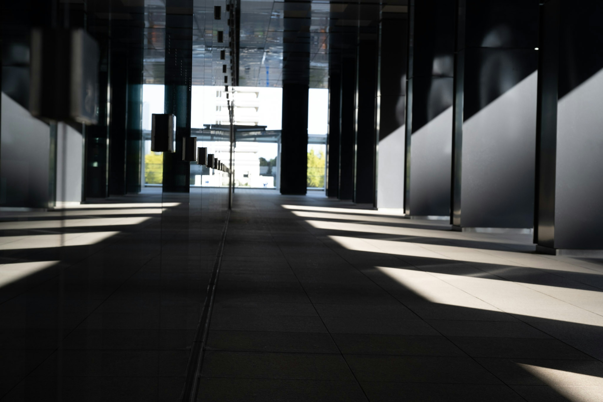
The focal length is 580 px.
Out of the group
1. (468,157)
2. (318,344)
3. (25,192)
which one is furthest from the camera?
(468,157)

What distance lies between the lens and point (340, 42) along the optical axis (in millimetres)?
26031

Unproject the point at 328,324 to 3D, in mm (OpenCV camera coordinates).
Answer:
(226, 1036, 4879)

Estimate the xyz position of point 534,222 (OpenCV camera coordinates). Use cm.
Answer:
(430, 39, 1076)

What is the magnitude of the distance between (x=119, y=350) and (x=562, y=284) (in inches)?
270

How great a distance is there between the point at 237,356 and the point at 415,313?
6.99 ft

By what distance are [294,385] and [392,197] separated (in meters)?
19.2

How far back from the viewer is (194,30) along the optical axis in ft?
11.2

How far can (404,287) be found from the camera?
267 inches

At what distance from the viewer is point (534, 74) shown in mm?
13758

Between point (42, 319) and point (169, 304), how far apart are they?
5.17 feet

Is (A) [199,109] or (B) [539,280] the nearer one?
(A) [199,109]

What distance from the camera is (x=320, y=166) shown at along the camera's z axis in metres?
52.8

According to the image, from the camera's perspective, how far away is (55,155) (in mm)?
884

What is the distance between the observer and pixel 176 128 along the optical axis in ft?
8.93

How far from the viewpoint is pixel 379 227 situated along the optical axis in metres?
15.0

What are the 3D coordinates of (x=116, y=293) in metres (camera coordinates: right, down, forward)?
(-0.44, 0.22, 1.37)

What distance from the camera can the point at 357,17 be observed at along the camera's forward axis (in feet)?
71.4

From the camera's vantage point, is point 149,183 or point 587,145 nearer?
point 149,183

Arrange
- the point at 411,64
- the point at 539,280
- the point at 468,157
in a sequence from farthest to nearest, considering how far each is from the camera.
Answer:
the point at 411,64 > the point at 468,157 > the point at 539,280

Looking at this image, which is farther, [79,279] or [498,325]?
[498,325]

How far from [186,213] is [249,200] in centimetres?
2489

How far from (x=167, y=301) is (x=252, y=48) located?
2594 centimetres
